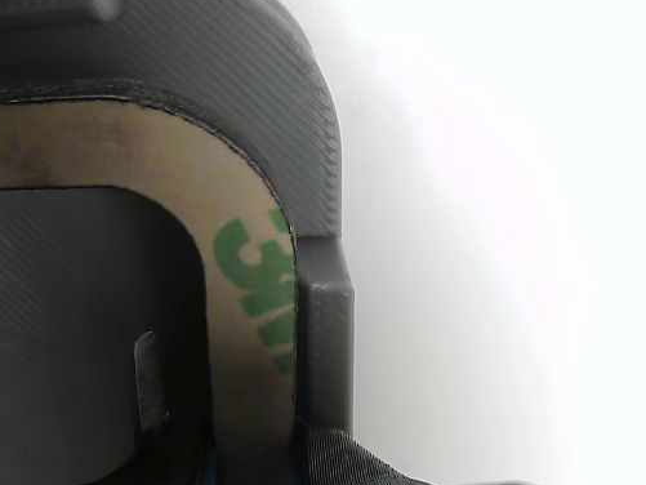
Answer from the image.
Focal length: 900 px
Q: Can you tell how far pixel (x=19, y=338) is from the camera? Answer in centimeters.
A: Somewhere near 14.6 cm.
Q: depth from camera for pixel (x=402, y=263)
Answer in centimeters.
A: Depth: 19.0 cm.
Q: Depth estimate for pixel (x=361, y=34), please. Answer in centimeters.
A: Roughly 17.4 cm from the viewpoint.
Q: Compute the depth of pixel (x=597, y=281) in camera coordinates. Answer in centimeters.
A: It's roughly 19.4 cm from the lens.
